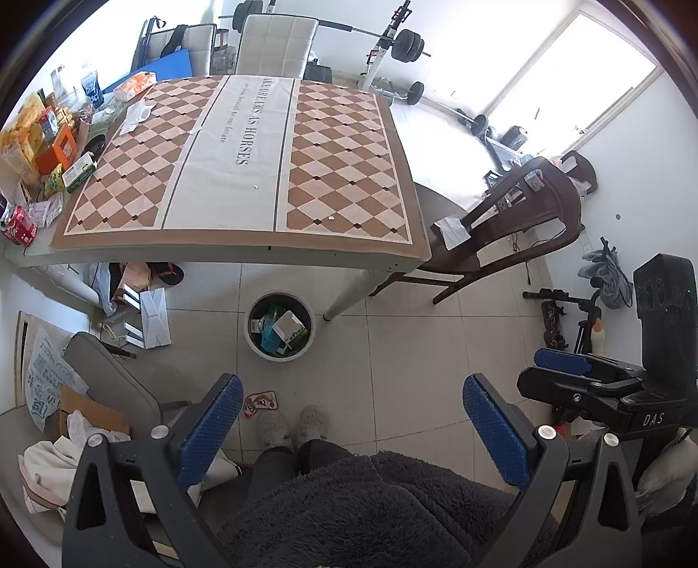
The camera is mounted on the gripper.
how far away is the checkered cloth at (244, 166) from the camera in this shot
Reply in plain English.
The camera is separated from the checkered cloth at (244, 166) by 50.1 cm.

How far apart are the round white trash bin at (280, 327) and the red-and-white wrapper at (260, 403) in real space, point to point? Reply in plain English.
The direct distance between the round white trash bin at (280, 327) and the red-and-white wrapper at (260, 403) works out to 38.4 cm.

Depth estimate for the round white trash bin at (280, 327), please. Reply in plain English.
The range from the camera to the round white trash bin at (280, 327) is 89.4 cm.

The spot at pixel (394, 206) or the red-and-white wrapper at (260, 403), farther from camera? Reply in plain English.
From the camera's viewpoint, the farther of the spot at pixel (394, 206) and the red-and-white wrapper at (260, 403) is the red-and-white wrapper at (260, 403).

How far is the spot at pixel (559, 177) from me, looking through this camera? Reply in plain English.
Looking through the camera, the spot at pixel (559, 177) is about 72.6 cm away.

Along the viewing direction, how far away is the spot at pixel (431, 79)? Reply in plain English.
The camera is separated from the spot at pixel (431, 79) by 201.5 cm.

